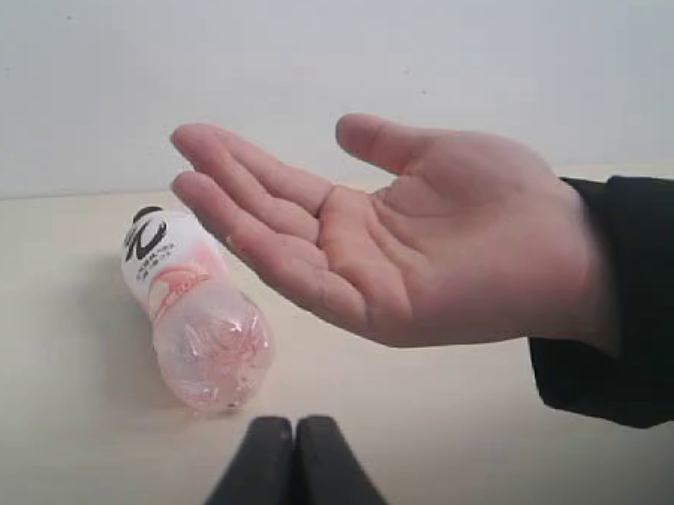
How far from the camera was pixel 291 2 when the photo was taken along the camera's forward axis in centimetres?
62.1

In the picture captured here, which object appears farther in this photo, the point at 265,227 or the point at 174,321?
the point at 174,321

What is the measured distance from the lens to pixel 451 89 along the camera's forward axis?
0.67 metres

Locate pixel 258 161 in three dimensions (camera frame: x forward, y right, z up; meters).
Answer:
(0.264, -0.028, 0.033)

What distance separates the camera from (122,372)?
46.7cm

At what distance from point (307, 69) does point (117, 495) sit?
40.7 cm

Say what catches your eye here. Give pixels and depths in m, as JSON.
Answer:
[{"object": "dark sleeve", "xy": [667, 301], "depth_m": 0.239}]

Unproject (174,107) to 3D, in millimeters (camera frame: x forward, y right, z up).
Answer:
(667, -148, 132)

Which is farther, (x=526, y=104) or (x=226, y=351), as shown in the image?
(x=526, y=104)

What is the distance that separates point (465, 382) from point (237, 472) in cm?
37.1

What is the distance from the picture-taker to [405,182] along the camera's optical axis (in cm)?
26.7

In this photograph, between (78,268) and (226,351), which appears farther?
(78,268)

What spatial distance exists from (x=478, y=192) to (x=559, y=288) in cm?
4.1

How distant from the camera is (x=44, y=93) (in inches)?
25.87

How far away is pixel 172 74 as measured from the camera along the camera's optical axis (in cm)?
65.1

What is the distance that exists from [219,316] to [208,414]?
64mm

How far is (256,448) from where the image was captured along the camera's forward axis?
0.333 ft

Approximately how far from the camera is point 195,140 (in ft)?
0.85
